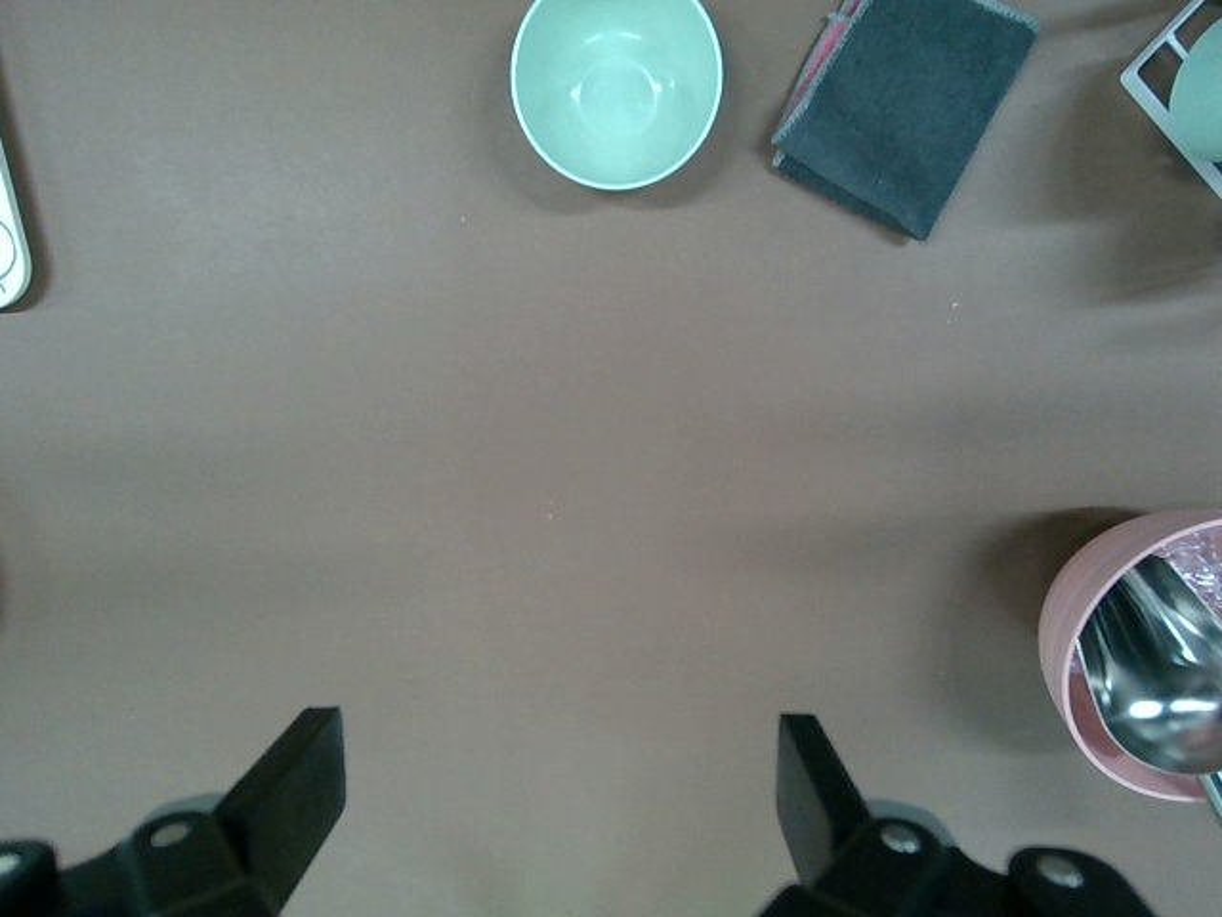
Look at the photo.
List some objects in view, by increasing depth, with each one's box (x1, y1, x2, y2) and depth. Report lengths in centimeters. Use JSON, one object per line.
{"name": "dark green cloth", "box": [773, 0, 1039, 239], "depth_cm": 45.1}
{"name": "mint green bowl", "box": [510, 0, 724, 191], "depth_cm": 45.7}
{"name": "pink bowl", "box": [1039, 510, 1222, 800], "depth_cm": 46.6}
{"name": "metal ladle", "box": [1079, 556, 1222, 821], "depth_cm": 48.7}

